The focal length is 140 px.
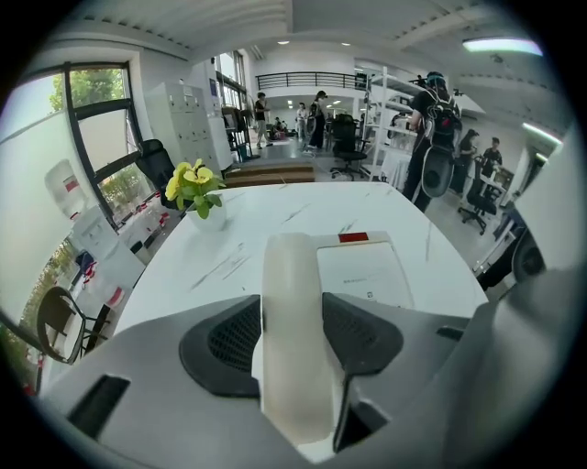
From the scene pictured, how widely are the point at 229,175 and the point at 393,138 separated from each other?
329.4 centimetres

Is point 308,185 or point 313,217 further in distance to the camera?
point 308,185

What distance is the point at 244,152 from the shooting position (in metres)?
3.154

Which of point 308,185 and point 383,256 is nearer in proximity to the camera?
point 383,256

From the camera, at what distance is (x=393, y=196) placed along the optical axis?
38.3 centimetres

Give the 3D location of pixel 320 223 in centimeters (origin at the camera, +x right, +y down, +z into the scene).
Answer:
(6.4, -1.9, 30.5)

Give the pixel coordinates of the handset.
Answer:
(293, 275)

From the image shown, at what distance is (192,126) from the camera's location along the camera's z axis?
57.11 inches

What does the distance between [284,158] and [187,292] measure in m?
3.204

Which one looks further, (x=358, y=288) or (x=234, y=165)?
(x=234, y=165)

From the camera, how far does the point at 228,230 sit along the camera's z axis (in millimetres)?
301

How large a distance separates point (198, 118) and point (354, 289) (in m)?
2.731

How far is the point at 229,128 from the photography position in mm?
2796

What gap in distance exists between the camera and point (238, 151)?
3.106 m

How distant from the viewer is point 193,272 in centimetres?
21.6

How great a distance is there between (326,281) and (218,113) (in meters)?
4.290

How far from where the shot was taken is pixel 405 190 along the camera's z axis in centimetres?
122.7

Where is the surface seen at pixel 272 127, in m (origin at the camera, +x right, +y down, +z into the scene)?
(-0.770, -4.209, 4.822)
